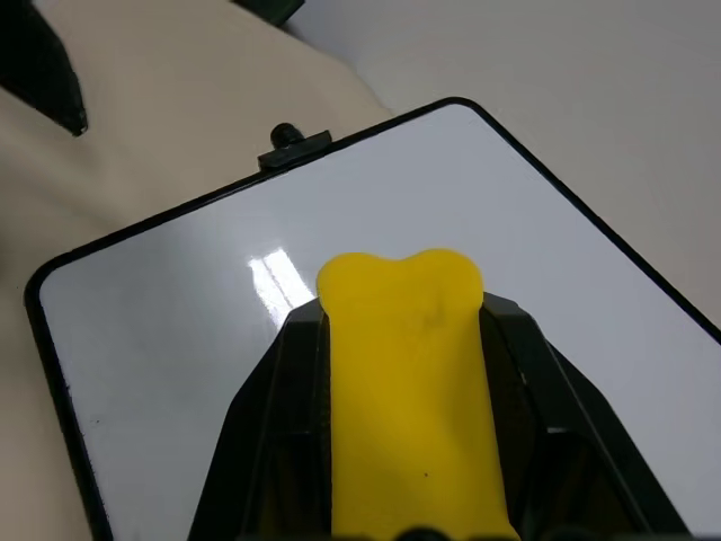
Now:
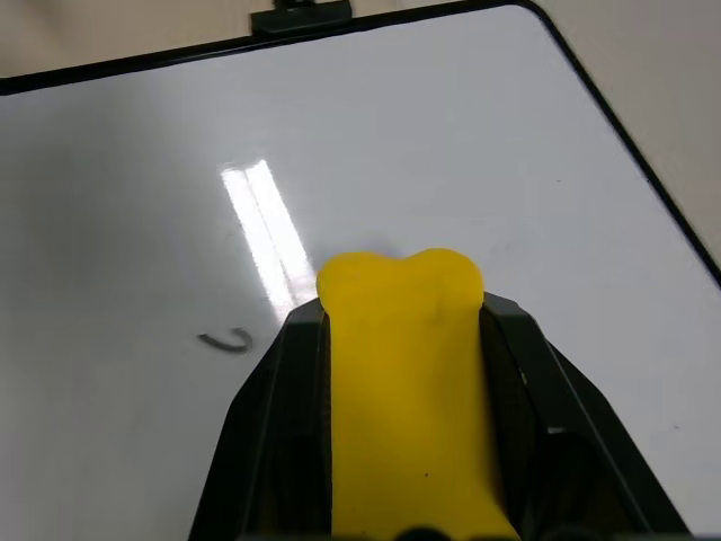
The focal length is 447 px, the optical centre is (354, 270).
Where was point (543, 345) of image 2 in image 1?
on the gripper
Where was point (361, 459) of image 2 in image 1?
moved
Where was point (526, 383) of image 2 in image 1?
on the gripper
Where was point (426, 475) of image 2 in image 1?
moved
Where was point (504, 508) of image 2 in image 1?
on the gripper
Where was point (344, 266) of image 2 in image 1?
moved
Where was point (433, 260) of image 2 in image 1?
moved
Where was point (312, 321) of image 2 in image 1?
on the gripper
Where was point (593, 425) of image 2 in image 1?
on the gripper
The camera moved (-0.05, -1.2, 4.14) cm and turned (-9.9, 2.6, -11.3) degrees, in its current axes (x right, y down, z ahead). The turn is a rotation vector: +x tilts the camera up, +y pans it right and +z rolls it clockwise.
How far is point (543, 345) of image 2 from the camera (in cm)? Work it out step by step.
Match in image 1: it moves with the camera, so can't triangulate
Depth ≈ 7.5 cm
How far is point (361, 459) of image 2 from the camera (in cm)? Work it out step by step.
Match in image 1: it moved, so can't triangulate
Depth ≈ 7.5 cm
